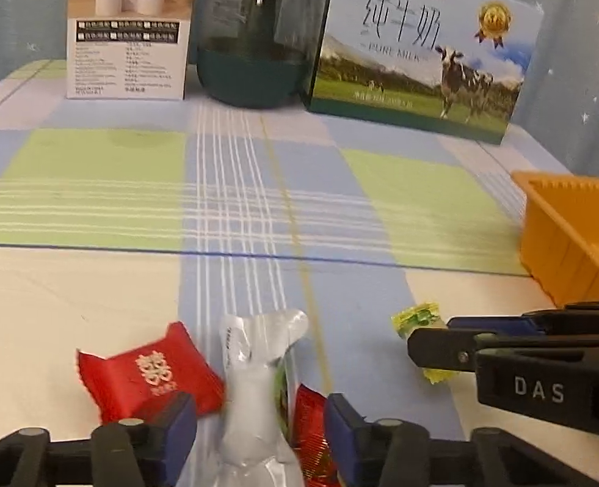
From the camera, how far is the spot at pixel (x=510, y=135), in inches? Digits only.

26

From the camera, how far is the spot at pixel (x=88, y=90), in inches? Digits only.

18

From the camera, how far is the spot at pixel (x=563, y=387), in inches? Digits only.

5

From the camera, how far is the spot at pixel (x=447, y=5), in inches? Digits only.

18

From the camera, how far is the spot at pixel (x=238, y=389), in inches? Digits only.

7

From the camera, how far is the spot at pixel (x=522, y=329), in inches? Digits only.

8

